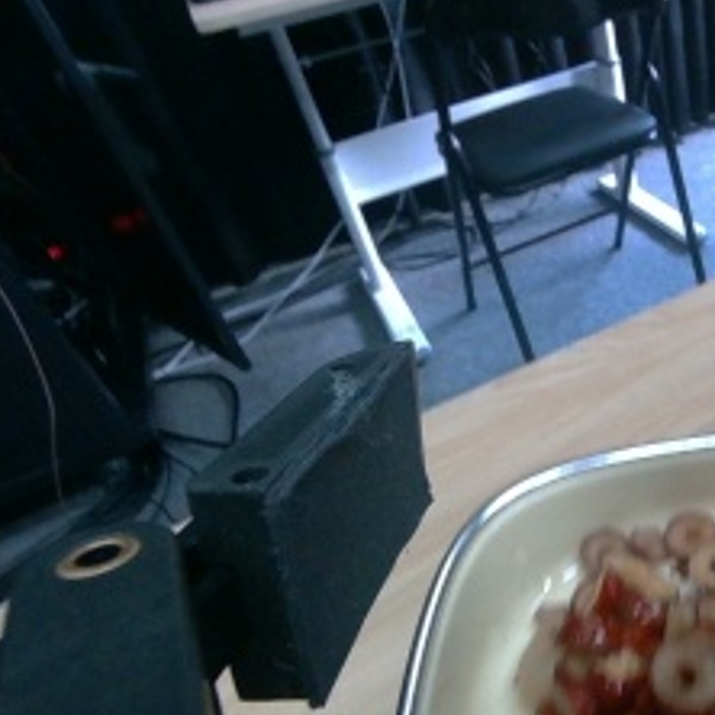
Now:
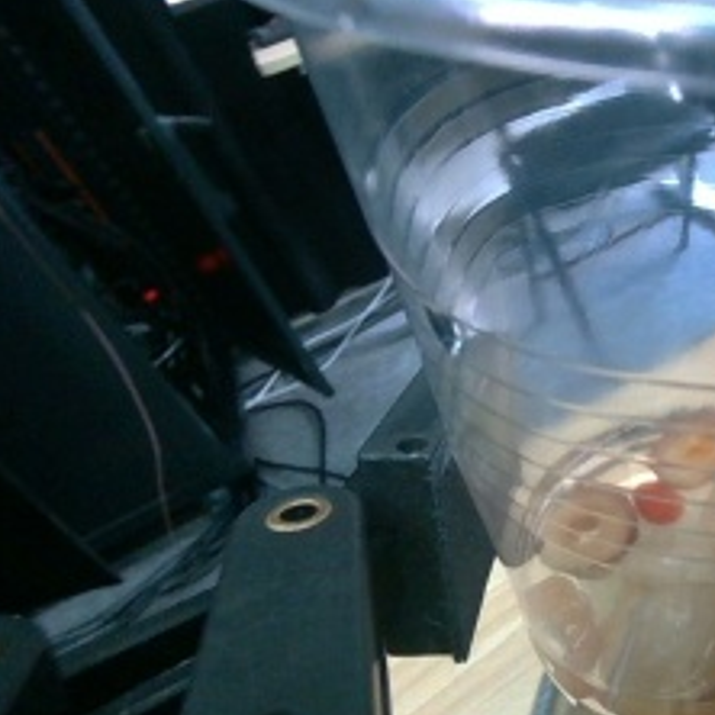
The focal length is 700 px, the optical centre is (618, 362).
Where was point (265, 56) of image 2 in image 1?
[202, 13]
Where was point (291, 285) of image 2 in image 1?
[213, 253]
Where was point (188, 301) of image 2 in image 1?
[97, 261]
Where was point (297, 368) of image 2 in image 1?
[214, 340]
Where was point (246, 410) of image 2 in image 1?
[154, 380]
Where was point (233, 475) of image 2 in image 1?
[135, 445]
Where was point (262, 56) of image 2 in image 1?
[198, 12]
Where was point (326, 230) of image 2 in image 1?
[254, 201]
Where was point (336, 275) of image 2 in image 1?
[262, 247]
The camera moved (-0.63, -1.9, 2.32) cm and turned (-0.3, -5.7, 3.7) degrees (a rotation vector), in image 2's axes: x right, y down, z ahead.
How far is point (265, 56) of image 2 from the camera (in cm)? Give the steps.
Match in image 1: (202, 13)
Lens distortion: small
Corrected for the turn = (202, 13) rotated by (0.3, 5.7, -3.7) degrees = (270, 51)
Parallax in x = 270 - 265 = 5 px, too small to triangulate
Estimated depth: about 113.6 cm
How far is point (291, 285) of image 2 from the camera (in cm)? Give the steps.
Match in image 1: (213, 253)
Lens distortion: small
Corrected for the turn = (213, 253) rotated by (0.3, 5.7, -3.7) degrees = (295, 278)
Parallax in y = 278 - 285 = -7 px, too small to triangulate
Estimated depth: about 189.7 cm
